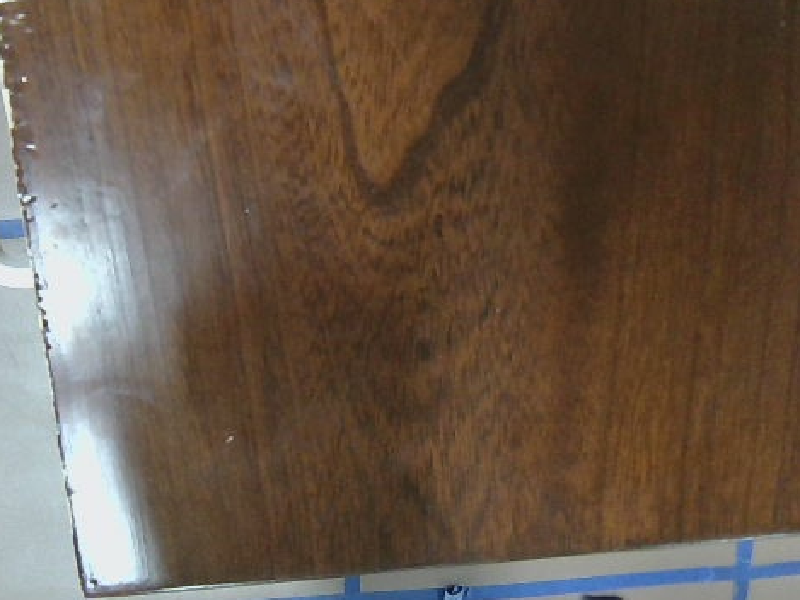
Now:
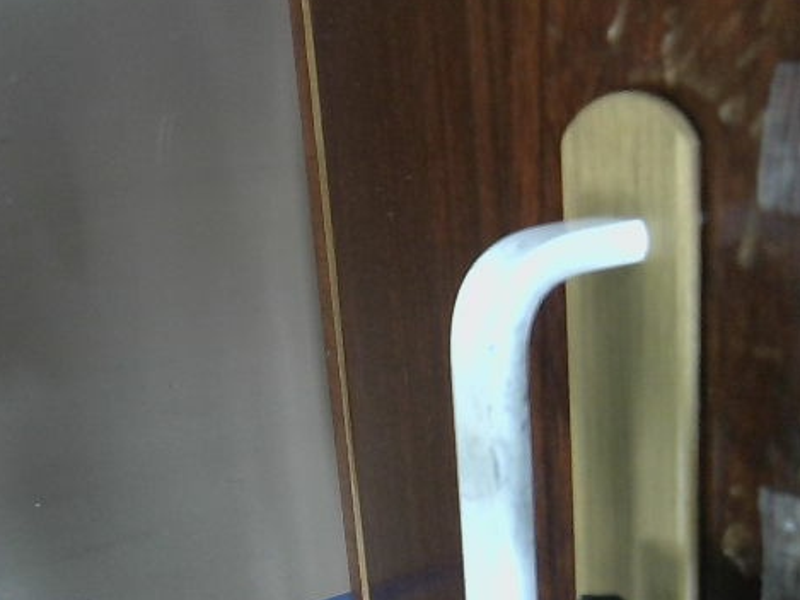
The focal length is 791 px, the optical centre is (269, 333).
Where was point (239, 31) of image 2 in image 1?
out of view
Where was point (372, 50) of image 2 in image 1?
out of view
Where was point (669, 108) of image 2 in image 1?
out of view
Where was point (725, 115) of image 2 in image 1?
out of view
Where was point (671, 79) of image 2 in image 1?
out of view
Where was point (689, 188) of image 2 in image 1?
out of view
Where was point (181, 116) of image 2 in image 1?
out of view
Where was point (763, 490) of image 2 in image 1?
out of view
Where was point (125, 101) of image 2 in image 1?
out of view
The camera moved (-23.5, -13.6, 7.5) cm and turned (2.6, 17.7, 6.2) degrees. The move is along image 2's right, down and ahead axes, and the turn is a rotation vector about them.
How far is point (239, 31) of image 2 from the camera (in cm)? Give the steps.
Same point in image 1: out of view, so can't triangulate
Depth by eye ≈ 26.2 cm
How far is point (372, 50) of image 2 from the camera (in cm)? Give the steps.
Same point in image 1: out of view, so can't triangulate
Depth by eye ≈ 22.0 cm
